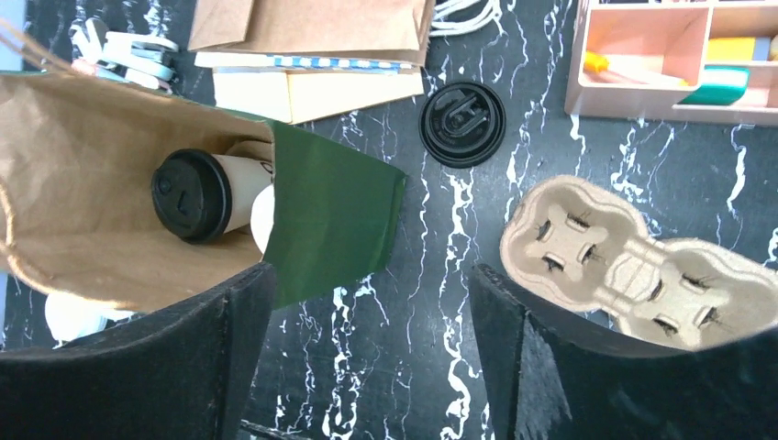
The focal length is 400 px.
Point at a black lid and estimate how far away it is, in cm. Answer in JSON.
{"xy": [462, 112], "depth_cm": 40.1}
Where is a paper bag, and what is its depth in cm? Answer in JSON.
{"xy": [365, 29], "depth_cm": 40.2}
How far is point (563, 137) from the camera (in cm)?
39.9
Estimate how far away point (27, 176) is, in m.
0.276
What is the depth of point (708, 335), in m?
0.336
